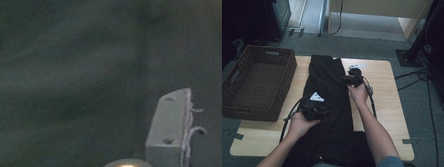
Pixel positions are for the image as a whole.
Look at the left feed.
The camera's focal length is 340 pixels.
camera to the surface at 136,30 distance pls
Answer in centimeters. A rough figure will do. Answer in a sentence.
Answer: The distance between the camera and the surface at 136,30 comes out to 24 cm.
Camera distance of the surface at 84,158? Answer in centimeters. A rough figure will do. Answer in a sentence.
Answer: The z-distance from the camera to the surface at 84,158 is 20 cm.
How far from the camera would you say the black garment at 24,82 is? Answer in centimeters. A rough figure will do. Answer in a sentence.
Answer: The range from the camera to the black garment at 24,82 is 22 cm.
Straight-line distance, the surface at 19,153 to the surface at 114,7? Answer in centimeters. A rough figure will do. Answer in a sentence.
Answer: In the real scene, the surface at 19,153 and the surface at 114,7 are separated by 11 cm, point to point.
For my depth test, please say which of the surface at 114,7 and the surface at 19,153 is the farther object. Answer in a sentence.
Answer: Between the surface at 114,7 and the surface at 19,153, the greater distance from the camera belongs to the surface at 114,7.
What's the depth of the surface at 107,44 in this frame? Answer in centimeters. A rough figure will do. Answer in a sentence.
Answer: The distance between the camera and the surface at 107,44 comes out to 23 cm.
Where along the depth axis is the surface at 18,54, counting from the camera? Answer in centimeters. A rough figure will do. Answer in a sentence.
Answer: In camera coordinates, the surface at 18,54 has a depth of 23 cm.
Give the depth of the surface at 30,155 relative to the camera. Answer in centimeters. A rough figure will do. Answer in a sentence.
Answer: The photo places the surface at 30,155 at a depth of 20 cm.
